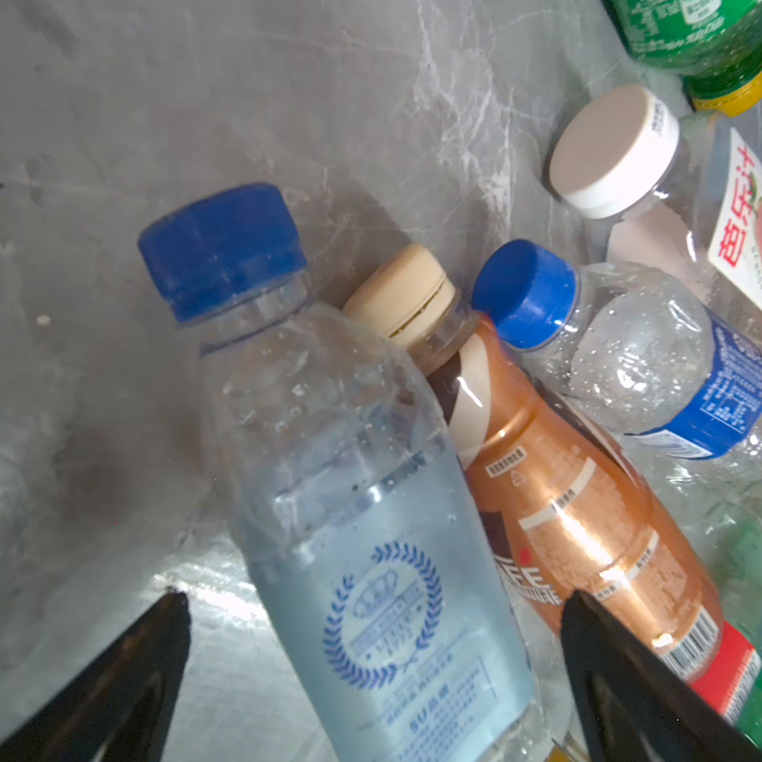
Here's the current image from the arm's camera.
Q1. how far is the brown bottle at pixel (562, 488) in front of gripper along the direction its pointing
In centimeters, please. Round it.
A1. Estimated 3 centimeters.

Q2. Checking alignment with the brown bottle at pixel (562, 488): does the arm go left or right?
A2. For the brown bottle at pixel (562, 488), it's right.

